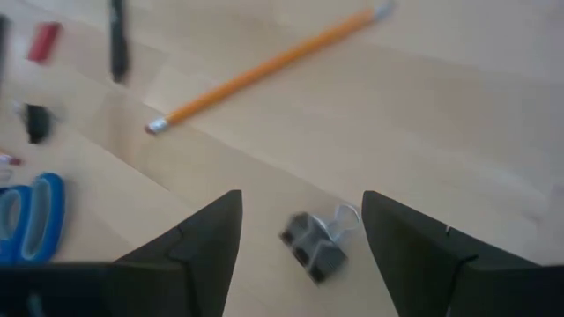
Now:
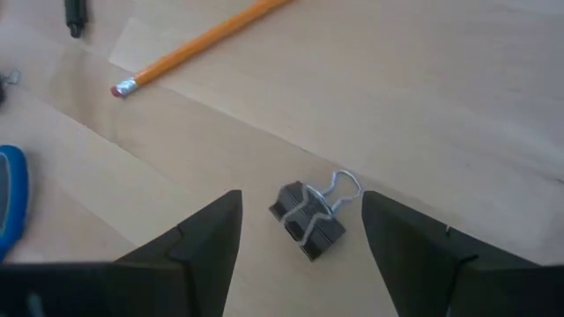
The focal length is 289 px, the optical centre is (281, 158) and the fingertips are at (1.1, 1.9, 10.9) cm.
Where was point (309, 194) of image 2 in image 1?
[314, 223]
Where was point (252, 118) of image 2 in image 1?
[267, 156]
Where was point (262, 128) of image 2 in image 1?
[275, 165]
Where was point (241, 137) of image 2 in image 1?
[256, 173]
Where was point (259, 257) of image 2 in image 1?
[269, 281]
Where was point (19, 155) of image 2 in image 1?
[59, 181]
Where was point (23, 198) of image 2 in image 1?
[59, 219]
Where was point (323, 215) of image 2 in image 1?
[327, 242]
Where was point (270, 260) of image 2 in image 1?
[279, 284]
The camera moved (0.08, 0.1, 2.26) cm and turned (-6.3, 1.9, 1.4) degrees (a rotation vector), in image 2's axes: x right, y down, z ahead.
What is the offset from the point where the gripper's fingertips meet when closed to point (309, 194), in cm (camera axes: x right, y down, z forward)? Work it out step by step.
In image 1: (314, 223)
Lens distortion: small
With the camera's turn undone = (314, 223) rotated by (6.3, -1.9, -1.4) degrees = (305, 189)
Parallax in y = 189 - 194 = -5 px, too small to triangulate
Depth ≈ 14.0 cm
Right of the camera = (x - centre x) × depth / focal length = (309 - 281) × 14.0 / 289 = 1.4 cm
Down from the camera = (y - centre y) × depth / focal length = (194 - 158) × 14.0 / 289 = 1.7 cm
Offset = (right, down, depth) - fingertips = (1.4, 1.7, 14.0) - (1.1, 1.9, 10.9) = (0.3, -0.2, 3.1) cm
Would the fingertips close on that exact spot? no
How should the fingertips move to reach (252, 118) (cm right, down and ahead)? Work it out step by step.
In image 1: (267, 156)
Lens distortion: small
With the camera's turn undone = (267, 156) rotated by (6.3, -1.9, -1.4) degrees = (257, 124)
Parallax in y = 124 - 118 = 6 px, too small to triangulate
Depth ≈ 15.9 cm
Right of the camera = (x - centre x) × depth / focal length = (252 - 281) × 15.9 / 289 = -1.6 cm
Down from the camera = (y - centre y) × depth / focal length = (118 - 158) × 15.9 / 289 = -2.2 cm
Offset = (right, down, depth) - fingertips = (-1.6, -2.2, 15.9) - (1.1, 1.9, 10.9) = (-2.7, -4.1, 5.0) cm
Would the fingertips close on that exact spot? no
